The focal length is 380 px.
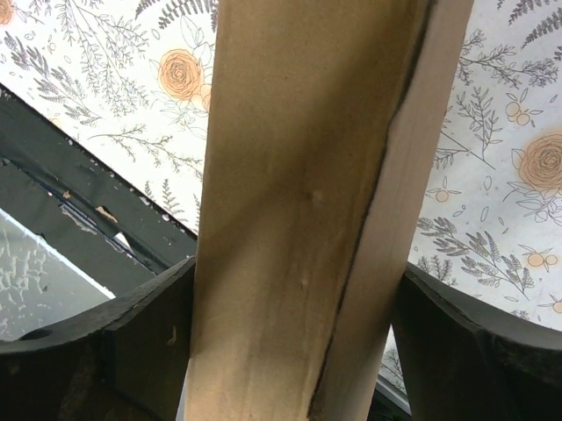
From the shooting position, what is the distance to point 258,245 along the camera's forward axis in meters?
0.11

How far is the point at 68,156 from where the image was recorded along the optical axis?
0.37 meters

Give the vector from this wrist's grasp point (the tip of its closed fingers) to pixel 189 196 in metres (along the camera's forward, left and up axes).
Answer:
(0.200, 0.088, 0.033)

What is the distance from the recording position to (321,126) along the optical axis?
0.10 m

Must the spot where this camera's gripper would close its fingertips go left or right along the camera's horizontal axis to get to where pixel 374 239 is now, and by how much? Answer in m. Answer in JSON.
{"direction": "right", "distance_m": 0.020}

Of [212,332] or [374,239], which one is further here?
[212,332]

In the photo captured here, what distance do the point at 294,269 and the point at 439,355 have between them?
4.3 cm

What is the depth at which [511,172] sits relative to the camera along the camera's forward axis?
0.27m

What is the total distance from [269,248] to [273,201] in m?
0.01

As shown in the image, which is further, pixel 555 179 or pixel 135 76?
pixel 135 76

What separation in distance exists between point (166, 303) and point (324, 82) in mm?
72

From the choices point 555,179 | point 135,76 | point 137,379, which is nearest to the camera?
point 137,379

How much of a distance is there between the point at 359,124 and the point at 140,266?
34.4 cm

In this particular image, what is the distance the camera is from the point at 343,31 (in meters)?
0.09

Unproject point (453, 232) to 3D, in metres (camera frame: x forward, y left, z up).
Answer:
(0.297, -0.138, -0.018)

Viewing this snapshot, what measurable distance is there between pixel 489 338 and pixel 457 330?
0.01 meters

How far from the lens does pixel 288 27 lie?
3.62 inches

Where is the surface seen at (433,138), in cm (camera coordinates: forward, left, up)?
(11.2, -4.6, 2.2)

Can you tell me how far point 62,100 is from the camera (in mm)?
349

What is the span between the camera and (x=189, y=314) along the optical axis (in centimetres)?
12.7

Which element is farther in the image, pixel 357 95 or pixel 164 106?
pixel 164 106

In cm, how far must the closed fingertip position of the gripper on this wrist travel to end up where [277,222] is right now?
4.7

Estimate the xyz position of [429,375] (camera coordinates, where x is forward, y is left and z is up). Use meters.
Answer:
(0.097, -0.039, -0.043)

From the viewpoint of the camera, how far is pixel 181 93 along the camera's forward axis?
318 mm

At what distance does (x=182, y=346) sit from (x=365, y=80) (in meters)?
0.10

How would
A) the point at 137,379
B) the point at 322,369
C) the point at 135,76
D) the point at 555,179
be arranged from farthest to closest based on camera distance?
the point at 135,76, the point at 555,179, the point at 322,369, the point at 137,379

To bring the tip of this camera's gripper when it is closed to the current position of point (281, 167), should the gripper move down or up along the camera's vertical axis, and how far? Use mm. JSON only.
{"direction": "up", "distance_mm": 32}
